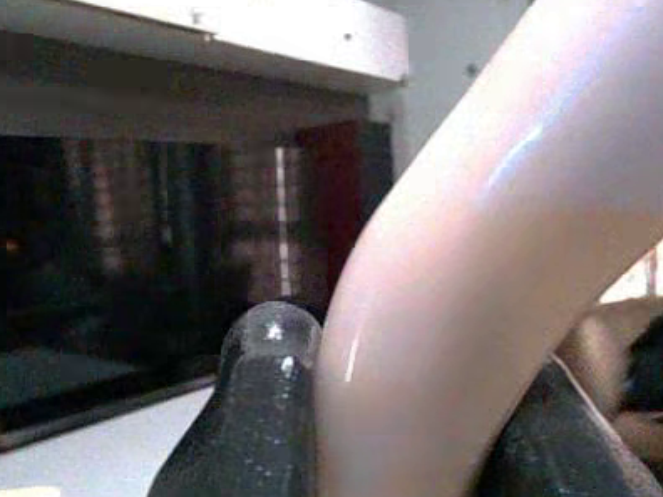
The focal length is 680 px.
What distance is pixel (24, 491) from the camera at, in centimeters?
About 84.6 centimeters.
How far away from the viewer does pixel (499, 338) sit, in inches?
That's 2.5 inches.
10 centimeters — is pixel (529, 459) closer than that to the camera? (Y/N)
Y
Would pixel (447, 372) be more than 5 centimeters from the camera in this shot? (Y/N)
Y
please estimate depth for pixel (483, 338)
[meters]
Depth: 0.062 meters.
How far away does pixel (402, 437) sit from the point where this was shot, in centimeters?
Roughly 6.6 centimeters.
